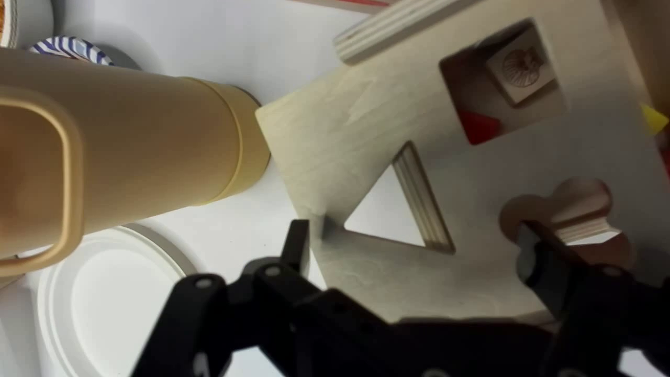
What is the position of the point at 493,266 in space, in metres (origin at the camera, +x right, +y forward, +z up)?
(0.064, 0.158, -0.031)

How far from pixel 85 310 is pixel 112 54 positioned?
273 millimetres

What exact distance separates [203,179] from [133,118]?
0.065m

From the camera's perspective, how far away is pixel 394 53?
14.9 cm

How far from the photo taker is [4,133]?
0.428 ft

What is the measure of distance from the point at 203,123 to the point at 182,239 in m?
0.164

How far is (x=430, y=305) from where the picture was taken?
0.557 ft

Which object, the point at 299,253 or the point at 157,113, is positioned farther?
the point at 157,113

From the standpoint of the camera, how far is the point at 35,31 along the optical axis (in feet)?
1.116

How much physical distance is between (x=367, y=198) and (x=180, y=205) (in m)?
0.136

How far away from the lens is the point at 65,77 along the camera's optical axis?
0.552 ft

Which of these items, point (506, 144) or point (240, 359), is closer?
point (506, 144)

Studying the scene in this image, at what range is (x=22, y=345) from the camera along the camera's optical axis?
448 mm

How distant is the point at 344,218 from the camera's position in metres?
0.173

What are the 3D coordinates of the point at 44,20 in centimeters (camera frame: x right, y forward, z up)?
(-26.6, 34.9, 15.4)

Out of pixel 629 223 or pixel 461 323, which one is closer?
pixel 461 323

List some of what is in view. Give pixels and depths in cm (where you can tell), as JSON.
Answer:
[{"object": "lid", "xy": [345, 115], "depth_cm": 16.1}, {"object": "carved wooden block", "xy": [522, 68]}]

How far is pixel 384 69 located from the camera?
152mm
